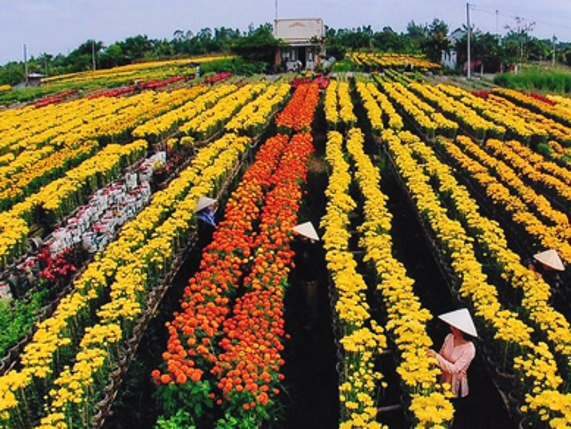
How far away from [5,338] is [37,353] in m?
2.25

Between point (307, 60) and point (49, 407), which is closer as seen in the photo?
point (49, 407)

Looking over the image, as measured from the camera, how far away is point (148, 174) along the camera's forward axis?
17.7 meters

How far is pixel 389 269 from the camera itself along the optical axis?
10173 mm

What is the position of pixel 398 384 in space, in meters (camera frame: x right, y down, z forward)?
(1.30, 1.94, 9.08)

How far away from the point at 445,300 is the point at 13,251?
6.72 metres

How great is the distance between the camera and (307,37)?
2308 inches

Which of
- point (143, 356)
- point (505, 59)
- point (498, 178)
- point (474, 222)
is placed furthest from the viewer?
point (505, 59)

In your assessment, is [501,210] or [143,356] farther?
[501,210]

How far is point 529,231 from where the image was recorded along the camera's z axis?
1232 centimetres

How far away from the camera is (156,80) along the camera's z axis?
46.7 m

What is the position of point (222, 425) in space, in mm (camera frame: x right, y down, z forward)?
(-575, 1944, 7454)

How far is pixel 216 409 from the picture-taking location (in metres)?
8.34

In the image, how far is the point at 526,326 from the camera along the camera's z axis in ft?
28.1

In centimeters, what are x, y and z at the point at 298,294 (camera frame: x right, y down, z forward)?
(20, 116, 1163)

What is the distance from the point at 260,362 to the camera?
8.02 metres

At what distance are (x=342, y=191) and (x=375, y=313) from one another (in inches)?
168

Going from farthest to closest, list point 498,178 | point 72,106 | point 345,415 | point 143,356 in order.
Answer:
point 72,106 → point 498,178 → point 143,356 → point 345,415

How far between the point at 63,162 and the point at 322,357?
10.1 metres

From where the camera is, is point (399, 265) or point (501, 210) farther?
point (501, 210)

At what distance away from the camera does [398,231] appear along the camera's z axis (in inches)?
582

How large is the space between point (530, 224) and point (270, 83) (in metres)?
29.9

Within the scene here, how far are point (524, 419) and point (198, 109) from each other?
2073 cm
